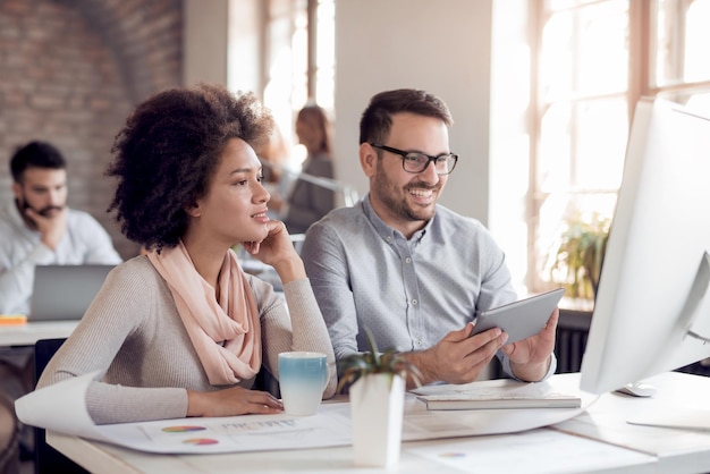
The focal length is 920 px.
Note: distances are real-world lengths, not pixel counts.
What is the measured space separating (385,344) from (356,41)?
2.77m

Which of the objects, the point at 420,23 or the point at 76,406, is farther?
the point at 420,23

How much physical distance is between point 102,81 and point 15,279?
3891mm

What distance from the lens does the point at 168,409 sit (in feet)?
4.74

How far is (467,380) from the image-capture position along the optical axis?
5.49 feet

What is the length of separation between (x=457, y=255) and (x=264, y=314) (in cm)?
60

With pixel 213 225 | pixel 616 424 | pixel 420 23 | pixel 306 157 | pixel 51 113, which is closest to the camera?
pixel 616 424

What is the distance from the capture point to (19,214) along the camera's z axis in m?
3.75

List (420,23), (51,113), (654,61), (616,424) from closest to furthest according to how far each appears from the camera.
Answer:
(616,424), (654,61), (420,23), (51,113)

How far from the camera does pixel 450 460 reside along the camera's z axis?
1.20 metres

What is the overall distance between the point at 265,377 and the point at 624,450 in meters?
0.78

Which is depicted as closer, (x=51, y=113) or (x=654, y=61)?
(x=654, y=61)

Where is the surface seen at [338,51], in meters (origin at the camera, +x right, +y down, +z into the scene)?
(-0.08, -0.95, 4.74)

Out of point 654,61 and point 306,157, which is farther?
point 306,157

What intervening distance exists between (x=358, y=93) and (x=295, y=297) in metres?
2.91

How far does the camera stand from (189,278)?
5.47 feet

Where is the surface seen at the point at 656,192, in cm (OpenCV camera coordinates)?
(39, -6, 118)

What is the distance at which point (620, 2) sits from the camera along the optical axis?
3605 millimetres

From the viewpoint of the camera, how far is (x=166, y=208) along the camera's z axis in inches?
67.4

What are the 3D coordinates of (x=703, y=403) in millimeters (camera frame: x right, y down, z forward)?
(633, 301, 1671)

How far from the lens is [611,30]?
143 inches

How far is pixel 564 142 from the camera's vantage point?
3.84m

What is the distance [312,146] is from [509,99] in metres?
1.24
